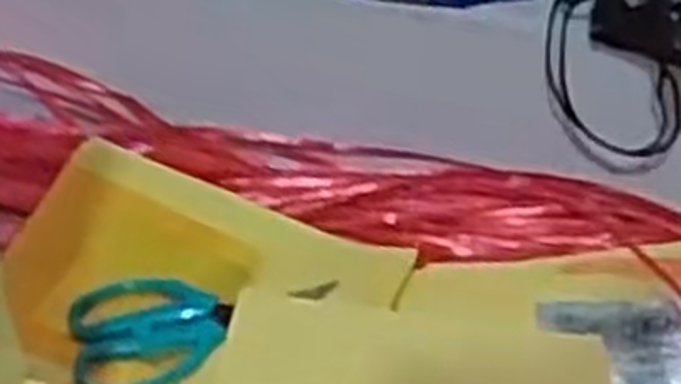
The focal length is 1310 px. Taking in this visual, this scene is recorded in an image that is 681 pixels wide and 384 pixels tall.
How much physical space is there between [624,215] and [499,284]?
96 millimetres

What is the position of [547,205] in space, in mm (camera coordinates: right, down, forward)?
(132, 9, 824)

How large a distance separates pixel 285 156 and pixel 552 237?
194mm

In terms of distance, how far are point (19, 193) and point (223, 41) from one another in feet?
0.55

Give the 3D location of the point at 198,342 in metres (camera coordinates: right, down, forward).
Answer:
(-0.082, 0.088, 0.776)

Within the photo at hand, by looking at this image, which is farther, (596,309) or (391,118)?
(391,118)

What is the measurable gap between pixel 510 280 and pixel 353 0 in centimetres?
19.6

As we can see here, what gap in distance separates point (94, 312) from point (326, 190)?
0.17 metres

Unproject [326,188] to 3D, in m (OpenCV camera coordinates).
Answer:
(-0.009, -0.002, 0.863)

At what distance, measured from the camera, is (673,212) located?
823 mm

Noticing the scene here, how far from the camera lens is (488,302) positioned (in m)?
0.79

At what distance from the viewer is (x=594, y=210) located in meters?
0.82

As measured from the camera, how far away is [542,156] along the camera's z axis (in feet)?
2.81

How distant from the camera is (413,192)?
84.7 cm

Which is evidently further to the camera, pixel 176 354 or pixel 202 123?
pixel 202 123

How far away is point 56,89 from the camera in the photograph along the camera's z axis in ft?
3.02

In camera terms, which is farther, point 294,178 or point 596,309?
point 294,178

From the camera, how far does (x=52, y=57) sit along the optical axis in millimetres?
921

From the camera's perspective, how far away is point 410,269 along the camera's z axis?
2.663 feet

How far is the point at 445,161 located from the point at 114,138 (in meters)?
0.23

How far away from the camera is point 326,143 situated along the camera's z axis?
89.3 cm
